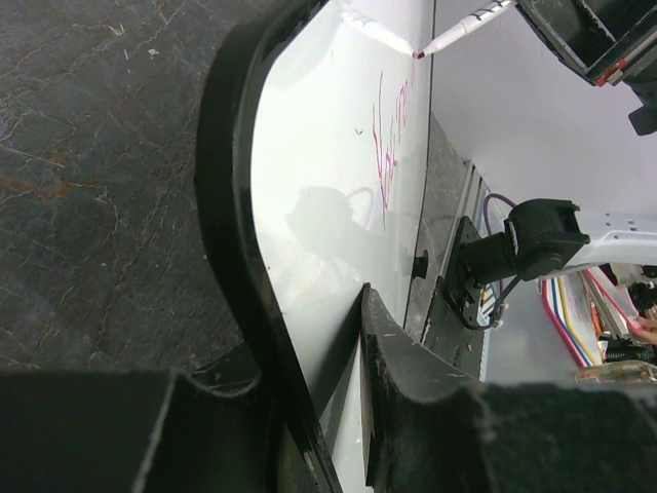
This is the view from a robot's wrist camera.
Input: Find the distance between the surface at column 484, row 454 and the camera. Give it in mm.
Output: 32 mm from the camera.
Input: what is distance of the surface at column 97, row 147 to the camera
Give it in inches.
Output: It's about 9.2 in away.
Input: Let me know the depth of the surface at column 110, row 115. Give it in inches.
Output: The surface at column 110, row 115 sits about 9.7 in away.
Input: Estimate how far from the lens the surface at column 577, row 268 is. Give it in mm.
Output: The depth is 511 mm.
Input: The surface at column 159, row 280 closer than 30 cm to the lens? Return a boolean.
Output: True
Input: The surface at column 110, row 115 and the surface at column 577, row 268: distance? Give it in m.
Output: Looks like 0.532 m.
